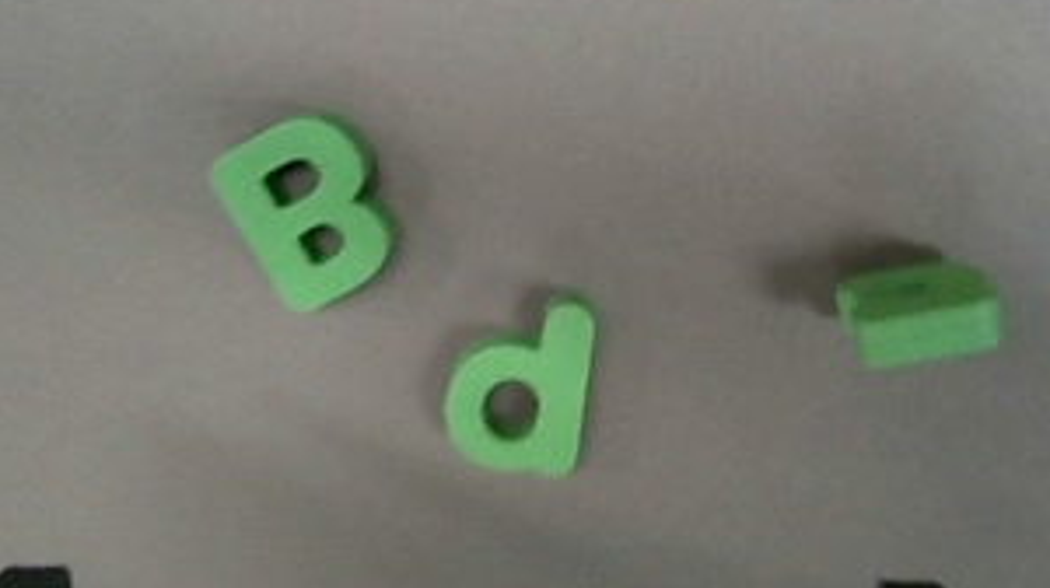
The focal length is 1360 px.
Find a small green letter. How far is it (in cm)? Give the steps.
Pixel: (320, 239)
Edges: (270, 132), (357, 288)
Span in pixels = sqrt((357 - 270)^2 + (288 - 132)^2) = 179 px
Real span: about 3.1 cm
Distance = focal length * real span / span in pixels = 1360 * 3.1 / 179 = 23.6 cm
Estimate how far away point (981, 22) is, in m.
0.232
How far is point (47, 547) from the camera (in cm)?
25.5
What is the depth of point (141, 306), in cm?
24.5
